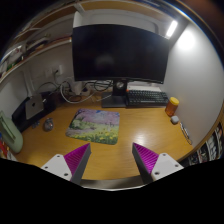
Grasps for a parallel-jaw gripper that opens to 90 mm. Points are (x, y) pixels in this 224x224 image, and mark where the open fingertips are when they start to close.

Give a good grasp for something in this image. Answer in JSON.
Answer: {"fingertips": [[44, 129], [54, 121]]}

